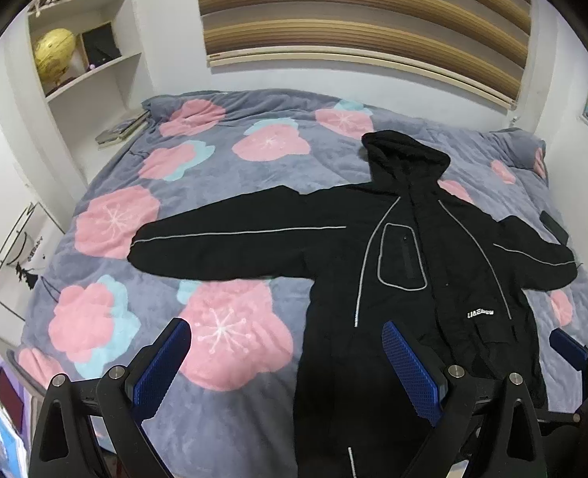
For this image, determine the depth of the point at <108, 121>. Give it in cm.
79.9 centimetres
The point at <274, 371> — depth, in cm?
33.7 centimetres
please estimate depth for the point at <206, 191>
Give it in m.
0.600 metres
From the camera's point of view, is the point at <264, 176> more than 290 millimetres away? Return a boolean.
true
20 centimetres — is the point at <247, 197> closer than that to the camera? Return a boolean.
false
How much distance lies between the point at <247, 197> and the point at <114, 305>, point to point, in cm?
39.3 centimetres
